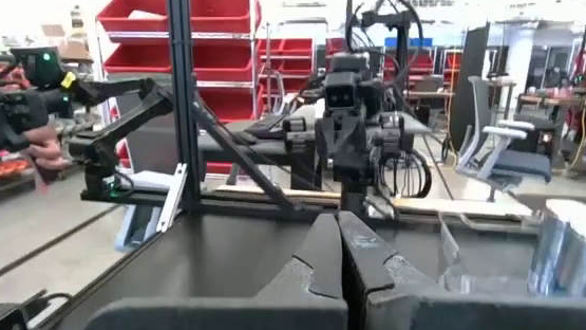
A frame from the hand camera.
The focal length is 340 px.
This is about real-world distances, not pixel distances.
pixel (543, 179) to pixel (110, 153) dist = 274 centimeters
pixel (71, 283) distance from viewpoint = 199 centimeters
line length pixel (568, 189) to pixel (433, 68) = 232 centimeters
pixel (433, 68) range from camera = 491 centimeters
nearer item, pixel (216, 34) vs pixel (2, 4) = Pixel (216, 34)
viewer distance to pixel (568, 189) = 351 centimeters
